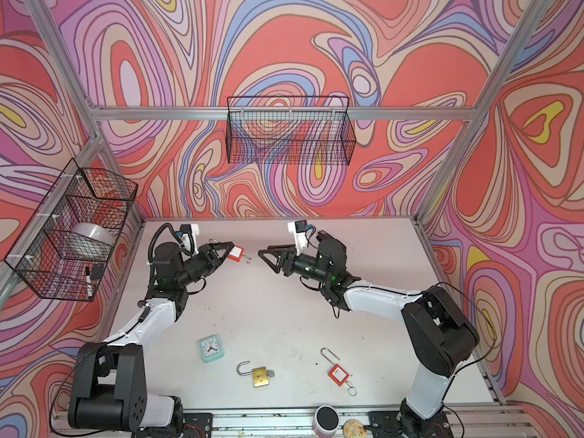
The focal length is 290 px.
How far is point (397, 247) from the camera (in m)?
1.148
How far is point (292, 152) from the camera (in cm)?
107.4
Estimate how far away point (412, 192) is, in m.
1.208
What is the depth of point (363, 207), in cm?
126.4
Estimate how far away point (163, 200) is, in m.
1.207
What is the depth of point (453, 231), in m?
1.084
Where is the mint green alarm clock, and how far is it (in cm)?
(212, 350), 85.6 cm
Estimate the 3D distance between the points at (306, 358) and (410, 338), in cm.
40.0
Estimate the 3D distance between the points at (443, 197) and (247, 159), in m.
0.767
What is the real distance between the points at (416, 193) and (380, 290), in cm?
77.1
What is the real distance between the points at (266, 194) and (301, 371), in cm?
68.2
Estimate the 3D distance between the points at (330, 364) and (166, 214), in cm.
87.6
